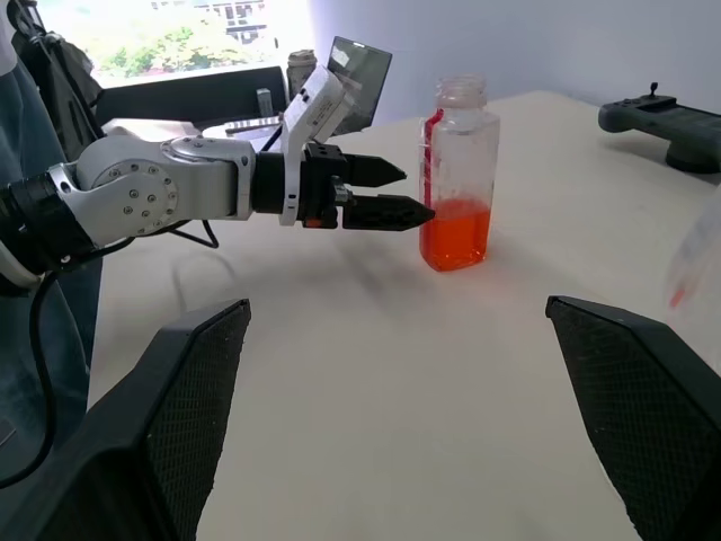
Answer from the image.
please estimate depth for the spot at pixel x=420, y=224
The depth is 36.4cm.
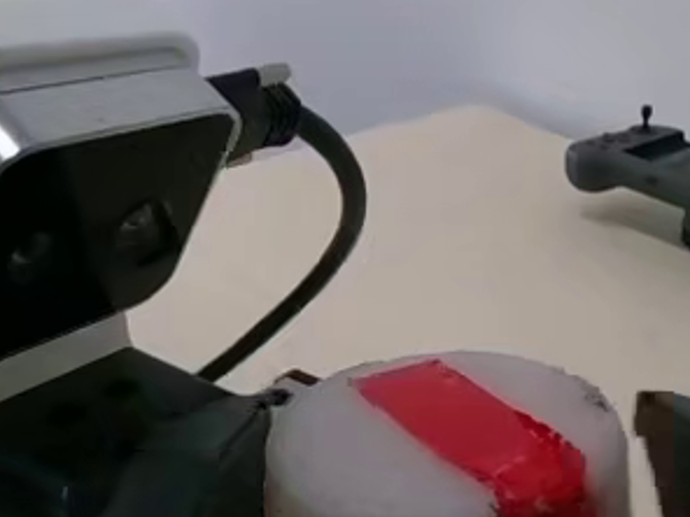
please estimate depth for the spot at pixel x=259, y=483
The depth is 9.3cm.
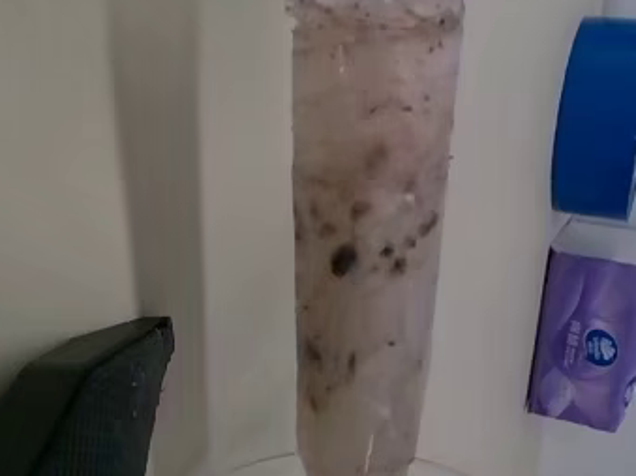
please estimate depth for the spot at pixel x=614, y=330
The depth is 45.9cm.
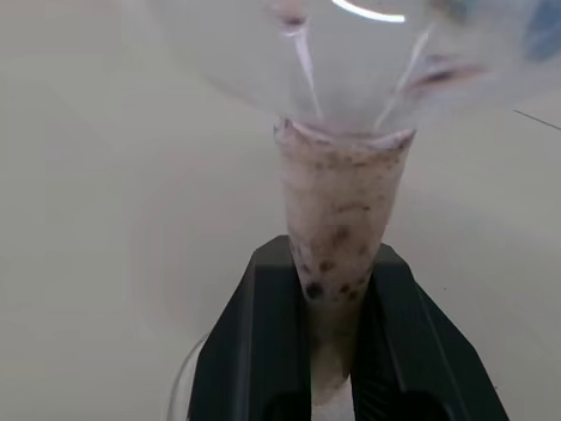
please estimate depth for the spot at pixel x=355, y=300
The depth is 7.1cm.
